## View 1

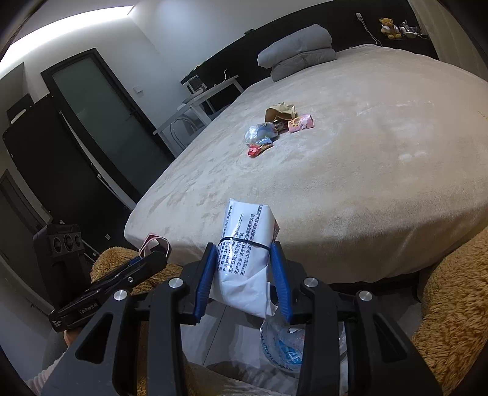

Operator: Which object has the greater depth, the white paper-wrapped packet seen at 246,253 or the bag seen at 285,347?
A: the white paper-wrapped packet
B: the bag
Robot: B: the bag
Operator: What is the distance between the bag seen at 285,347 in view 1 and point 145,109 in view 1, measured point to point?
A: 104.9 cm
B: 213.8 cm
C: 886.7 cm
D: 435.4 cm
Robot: B: 213.8 cm
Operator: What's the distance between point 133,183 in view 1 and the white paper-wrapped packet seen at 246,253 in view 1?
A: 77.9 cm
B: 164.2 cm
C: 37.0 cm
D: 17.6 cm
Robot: B: 164.2 cm
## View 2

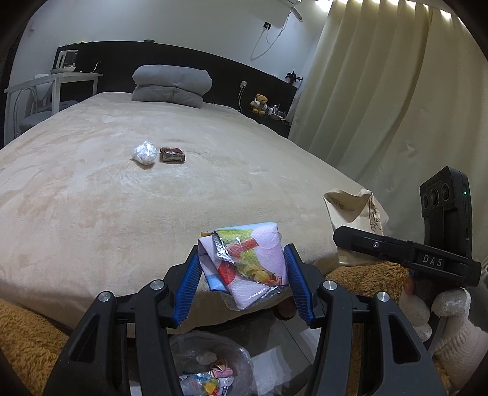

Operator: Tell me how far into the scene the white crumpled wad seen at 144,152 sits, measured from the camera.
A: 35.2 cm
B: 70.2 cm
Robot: A: 35.2 cm
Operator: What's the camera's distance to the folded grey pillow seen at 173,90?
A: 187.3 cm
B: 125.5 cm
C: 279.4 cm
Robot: B: 125.5 cm
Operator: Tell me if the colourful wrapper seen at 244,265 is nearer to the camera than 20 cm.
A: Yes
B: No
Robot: A: Yes
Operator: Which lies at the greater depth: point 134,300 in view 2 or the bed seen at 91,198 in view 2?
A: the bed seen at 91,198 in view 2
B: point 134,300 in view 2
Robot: A: the bed seen at 91,198 in view 2
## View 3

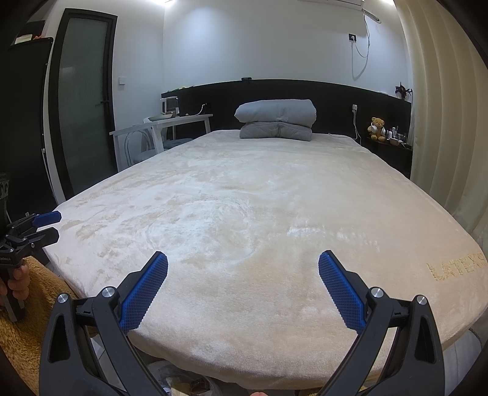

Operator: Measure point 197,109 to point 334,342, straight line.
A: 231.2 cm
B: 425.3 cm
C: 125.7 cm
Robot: A: 231.2 cm
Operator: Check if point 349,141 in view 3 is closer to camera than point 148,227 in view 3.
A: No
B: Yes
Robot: A: No
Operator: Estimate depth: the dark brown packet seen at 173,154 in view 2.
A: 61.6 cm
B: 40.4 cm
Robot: B: 40.4 cm
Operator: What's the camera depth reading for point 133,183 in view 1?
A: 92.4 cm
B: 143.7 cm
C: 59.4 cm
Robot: B: 143.7 cm
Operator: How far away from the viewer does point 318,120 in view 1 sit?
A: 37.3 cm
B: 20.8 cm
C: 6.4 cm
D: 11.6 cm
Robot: A: 37.3 cm
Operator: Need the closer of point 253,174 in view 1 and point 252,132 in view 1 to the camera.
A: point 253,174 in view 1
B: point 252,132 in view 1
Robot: A: point 253,174 in view 1
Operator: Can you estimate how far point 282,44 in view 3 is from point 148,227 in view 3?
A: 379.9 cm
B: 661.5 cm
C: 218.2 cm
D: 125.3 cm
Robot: C: 218.2 cm
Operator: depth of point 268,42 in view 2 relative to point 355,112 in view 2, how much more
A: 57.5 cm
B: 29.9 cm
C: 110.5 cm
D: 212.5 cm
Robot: B: 29.9 cm
